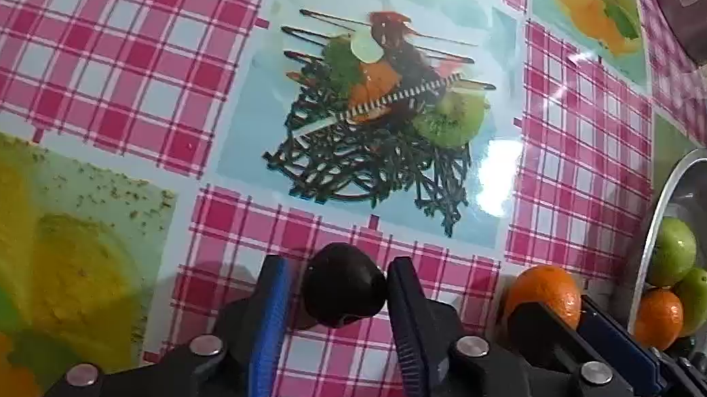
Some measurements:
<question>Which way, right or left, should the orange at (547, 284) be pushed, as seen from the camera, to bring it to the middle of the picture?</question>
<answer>Left.</answer>
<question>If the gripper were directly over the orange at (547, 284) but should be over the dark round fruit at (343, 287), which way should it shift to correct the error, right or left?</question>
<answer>Left.</answer>
